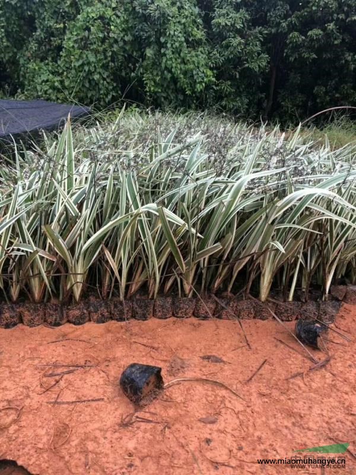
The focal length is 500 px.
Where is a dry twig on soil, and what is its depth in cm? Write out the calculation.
Location: (203, 380)
Opposite edges: (166, 383), (246, 401)
Size in the image = √((246 - 166)² + (401 - 383)²) = 82 px
Real size ≈ 17.9 cm
Depth = focal length × real size / size in the image = 500 × 17.9 / 82 = 109.1 cm
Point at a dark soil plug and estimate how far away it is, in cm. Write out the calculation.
Location: (141, 382)
Opposite edges: (120, 386), (162, 379)
Size in the image = √((162 - 120)² + (386 - 379)²) = 43 px
Real size ≈ 8.8 cm
Depth = focal length × real size / size in the image = 500 × 8.8 / 43 = 102.3 cm
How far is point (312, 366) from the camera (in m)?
1.171
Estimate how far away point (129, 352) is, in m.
1.183
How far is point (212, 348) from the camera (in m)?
1.214
